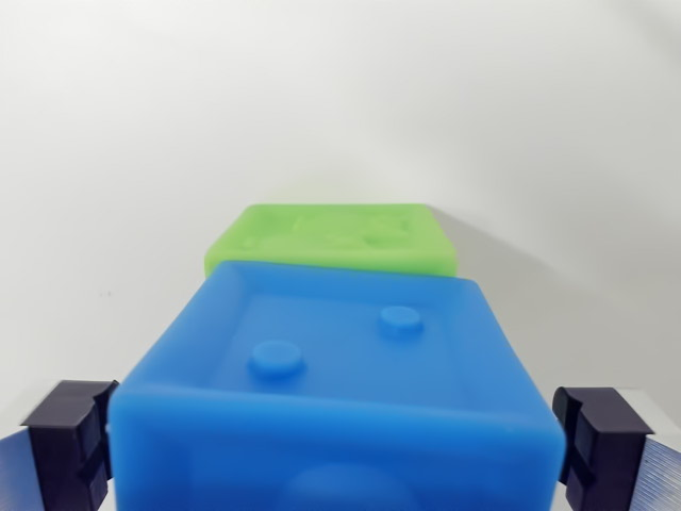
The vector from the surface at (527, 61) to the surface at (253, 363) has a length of 0.117 meters.
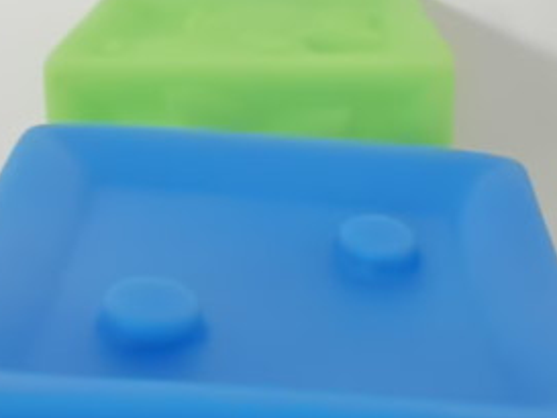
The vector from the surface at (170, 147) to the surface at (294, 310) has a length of 0.028 meters.
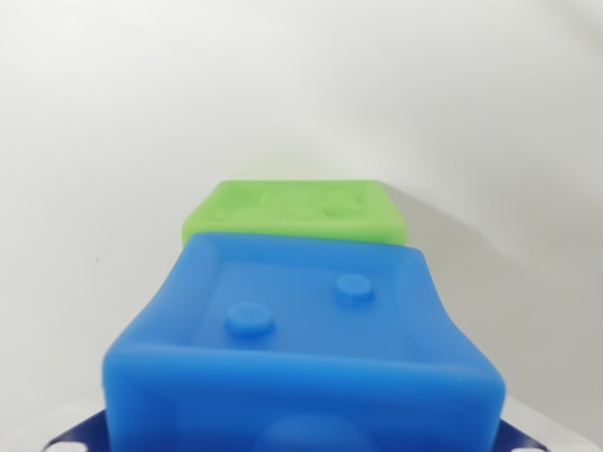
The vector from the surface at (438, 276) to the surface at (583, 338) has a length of 0.059 meters.
